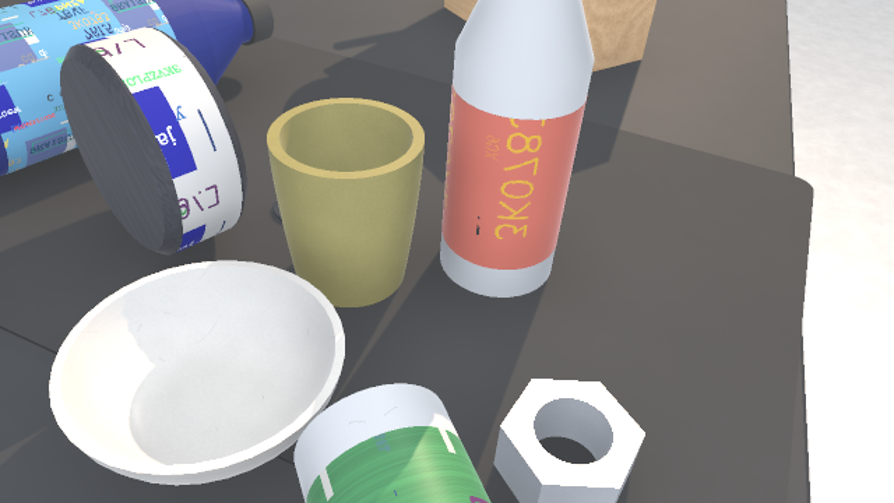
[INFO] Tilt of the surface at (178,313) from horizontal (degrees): 54
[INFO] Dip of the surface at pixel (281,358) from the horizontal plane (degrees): 28
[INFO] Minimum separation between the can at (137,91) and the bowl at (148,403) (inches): 0.7
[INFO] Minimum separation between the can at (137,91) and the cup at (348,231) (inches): 0.5
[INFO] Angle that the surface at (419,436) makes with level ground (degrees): 19
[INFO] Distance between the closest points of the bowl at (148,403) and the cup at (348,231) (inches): 0.5
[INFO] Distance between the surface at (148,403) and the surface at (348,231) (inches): 3.4
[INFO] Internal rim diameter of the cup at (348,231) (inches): 1.9
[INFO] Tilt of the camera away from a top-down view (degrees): 50
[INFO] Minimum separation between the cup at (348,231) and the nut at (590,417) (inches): 2.9
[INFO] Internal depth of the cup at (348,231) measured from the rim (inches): 2.3
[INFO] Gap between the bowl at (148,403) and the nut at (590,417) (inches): 2.0
